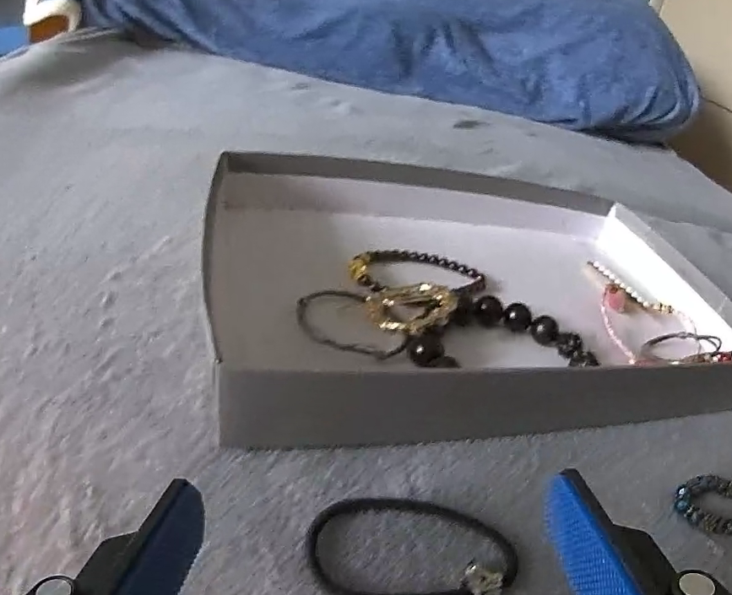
Query: How far is the spot at pixel (x=549, y=297) from where the picture was taken?
Result: 287 mm.
Query: Which is closer to where the photo was taken from, the spot at pixel (x=72, y=224) or the spot at pixel (x=612, y=189)?
Result: The spot at pixel (x=72, y=224).
Query: depth of the spot at pixel (x=558, y=222)
Result: 365 mm.
Query: For this image, is the spot at pixel (x=389, y=271) less than 190 mm away from the camera?
Result: No.
Query: How much farther off is the spot at pixel (x=88, y=330) than the spot at pixel (x=658, y=509)?
Result: 26 mm.
